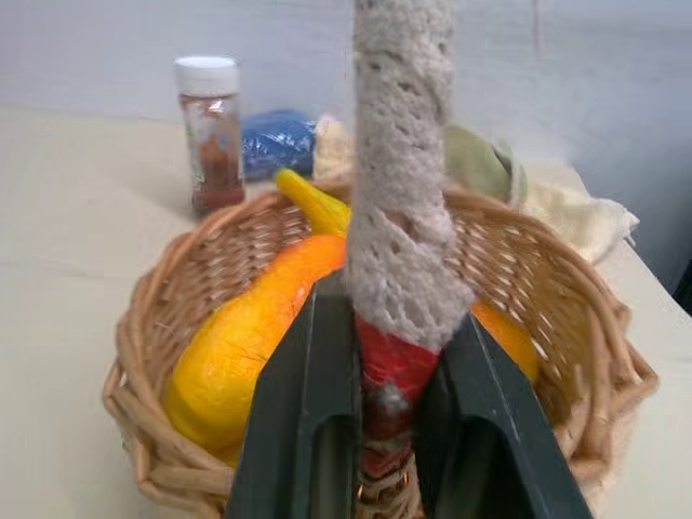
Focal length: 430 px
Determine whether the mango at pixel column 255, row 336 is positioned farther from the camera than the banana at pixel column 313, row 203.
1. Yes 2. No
2.
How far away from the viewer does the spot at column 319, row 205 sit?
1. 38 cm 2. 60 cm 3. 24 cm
3.
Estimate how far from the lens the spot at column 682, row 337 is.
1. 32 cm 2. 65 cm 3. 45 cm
1.
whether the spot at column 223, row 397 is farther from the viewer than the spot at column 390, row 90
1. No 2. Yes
2.
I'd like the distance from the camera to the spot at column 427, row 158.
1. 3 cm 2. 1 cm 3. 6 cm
3.
